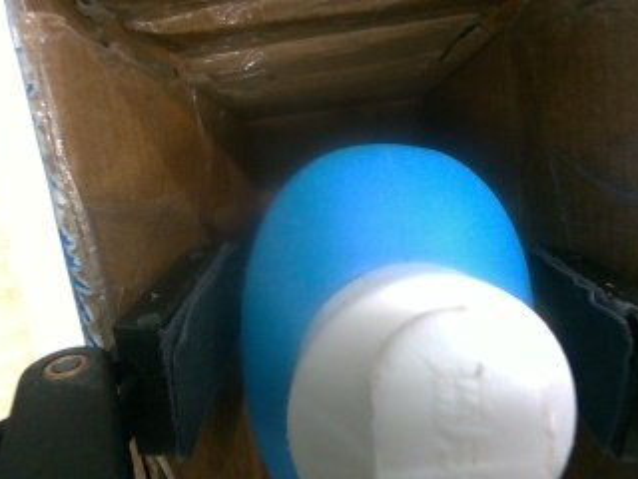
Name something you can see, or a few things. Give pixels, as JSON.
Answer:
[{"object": "blue bottle", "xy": [383, 240]}, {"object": "white cap", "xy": [431, 384]}]

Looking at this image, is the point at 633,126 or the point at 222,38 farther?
the point at 222,38

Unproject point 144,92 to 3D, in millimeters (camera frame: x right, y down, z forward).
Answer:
(-40, -34, 101)

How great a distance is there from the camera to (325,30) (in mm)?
114

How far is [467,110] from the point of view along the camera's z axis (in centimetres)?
15.2

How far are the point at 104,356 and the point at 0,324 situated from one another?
0.819 feet

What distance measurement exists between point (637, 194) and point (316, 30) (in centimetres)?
8.4

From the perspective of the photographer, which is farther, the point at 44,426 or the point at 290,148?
the point at 290,148

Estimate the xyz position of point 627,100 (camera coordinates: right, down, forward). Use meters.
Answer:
(0.056, -0.025, 0.076)

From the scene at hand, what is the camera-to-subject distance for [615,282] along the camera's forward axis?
0.228 feet

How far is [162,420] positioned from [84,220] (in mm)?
34

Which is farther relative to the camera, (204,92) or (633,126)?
(204,92)

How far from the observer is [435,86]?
18.9cm

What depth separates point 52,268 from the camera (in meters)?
0.25

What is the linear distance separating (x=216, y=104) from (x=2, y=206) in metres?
0.17

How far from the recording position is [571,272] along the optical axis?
75 millimetres

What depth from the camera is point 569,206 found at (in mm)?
84

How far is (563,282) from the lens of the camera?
76mm
